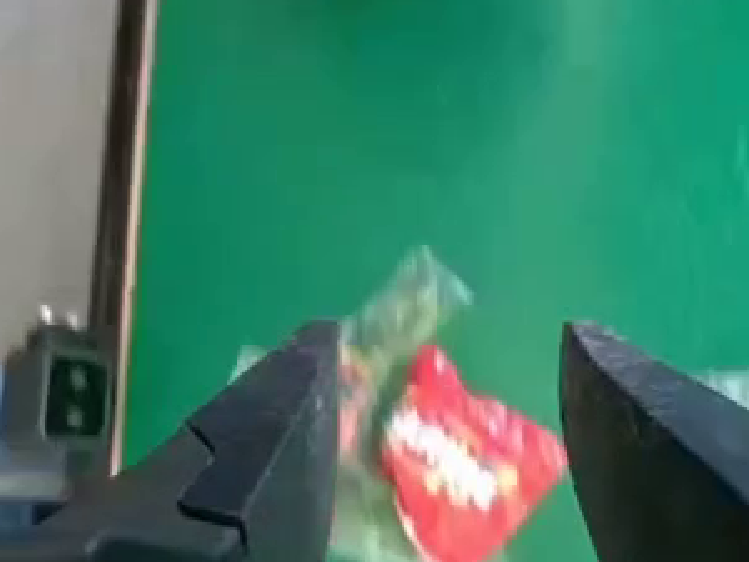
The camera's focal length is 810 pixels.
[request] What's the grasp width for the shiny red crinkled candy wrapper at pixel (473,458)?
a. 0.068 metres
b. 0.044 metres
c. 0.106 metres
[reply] a
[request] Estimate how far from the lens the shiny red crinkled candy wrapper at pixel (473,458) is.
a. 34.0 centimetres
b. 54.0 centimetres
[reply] a
